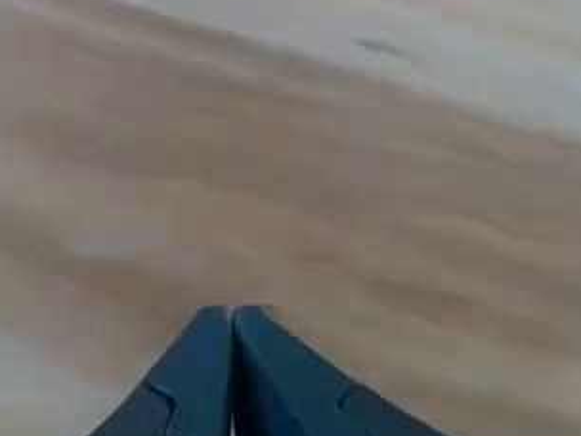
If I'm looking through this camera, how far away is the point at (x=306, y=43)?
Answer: 4.2 in.
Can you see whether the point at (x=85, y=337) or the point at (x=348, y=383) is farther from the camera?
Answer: The point at (x=85, y=337).
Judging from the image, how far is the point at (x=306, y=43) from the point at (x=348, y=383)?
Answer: 2.3 in.
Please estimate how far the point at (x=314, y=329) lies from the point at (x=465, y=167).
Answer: 1.5 in.
